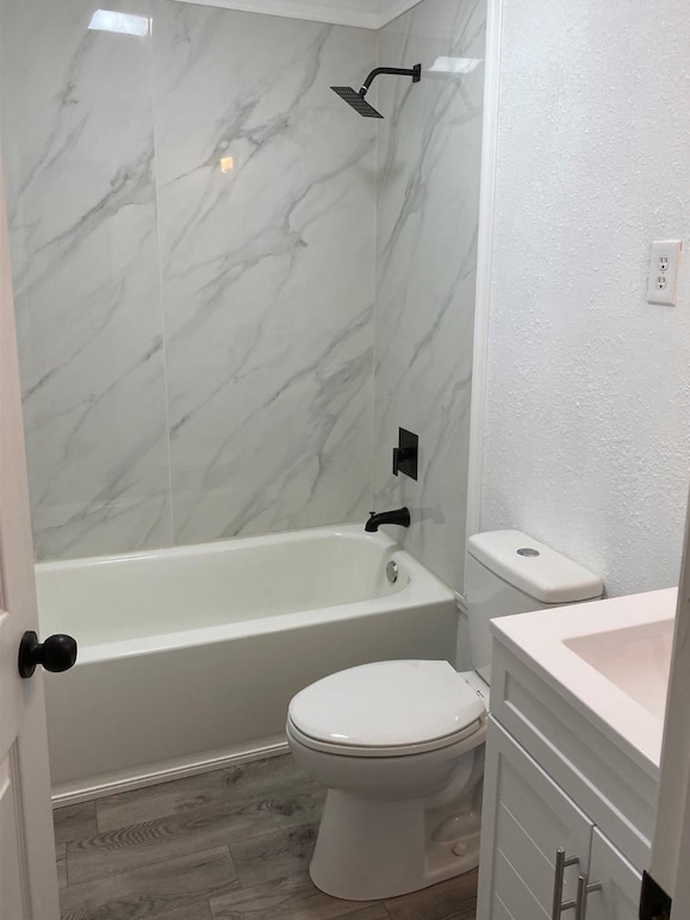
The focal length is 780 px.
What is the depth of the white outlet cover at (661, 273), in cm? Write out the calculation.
Edge pixels: (667, 239), (660, 305)
Real span ≈ 12.8 cm
Span in pixels = √((667 − 660)² + (305 − 239)²) = 66 px
Distance from the camera = focal length × real span ÷ span in pixels = 780 × 12.8 ÷ 66 = 151.3 cm
